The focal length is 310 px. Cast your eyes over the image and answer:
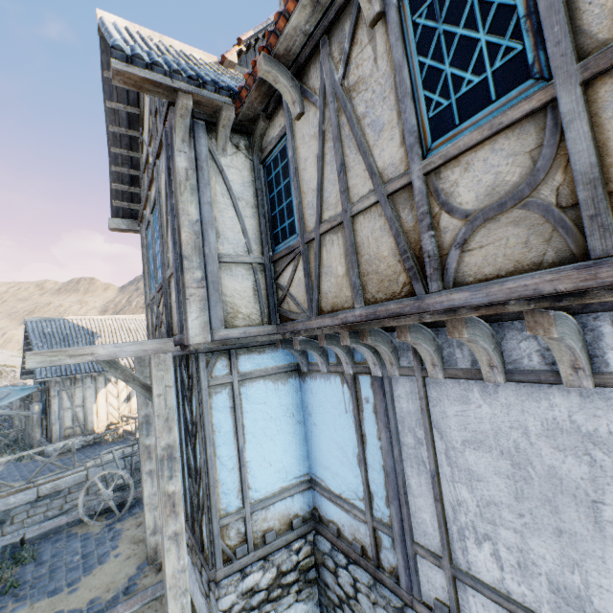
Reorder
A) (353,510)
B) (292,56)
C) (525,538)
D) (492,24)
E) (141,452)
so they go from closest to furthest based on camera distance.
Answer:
1. (492,24)
2. (525,538)
3. (292,56)
4. (353,510)
5. (141,452)

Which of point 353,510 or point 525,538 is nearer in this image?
point 525,538

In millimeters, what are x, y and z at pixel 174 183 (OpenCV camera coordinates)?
(-1658, -1550, 3859)

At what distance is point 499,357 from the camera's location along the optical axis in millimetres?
2352

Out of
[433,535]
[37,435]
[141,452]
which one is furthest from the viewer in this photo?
[37,435]

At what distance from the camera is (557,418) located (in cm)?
211

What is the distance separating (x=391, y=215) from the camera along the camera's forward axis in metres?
2.46

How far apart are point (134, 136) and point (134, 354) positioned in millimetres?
5183

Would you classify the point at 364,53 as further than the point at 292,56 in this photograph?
No

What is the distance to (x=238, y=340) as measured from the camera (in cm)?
400

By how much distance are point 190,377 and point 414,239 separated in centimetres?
367

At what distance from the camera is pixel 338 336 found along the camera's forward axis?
3750 mm

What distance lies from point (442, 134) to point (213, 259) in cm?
277

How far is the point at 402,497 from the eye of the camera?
127 inches

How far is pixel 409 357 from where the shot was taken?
123 inches

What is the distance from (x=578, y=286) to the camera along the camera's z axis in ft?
4.90

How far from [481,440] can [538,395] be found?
0.63 m

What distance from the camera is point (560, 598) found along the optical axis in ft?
7.05

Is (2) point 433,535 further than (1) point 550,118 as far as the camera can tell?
Yes

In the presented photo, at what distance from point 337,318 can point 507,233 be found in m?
1.62

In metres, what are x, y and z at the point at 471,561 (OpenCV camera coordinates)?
(1.44, 2.23, 2.68)

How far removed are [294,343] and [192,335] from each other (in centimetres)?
130

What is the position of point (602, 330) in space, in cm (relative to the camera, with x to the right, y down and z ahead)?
(184, 15, 190)
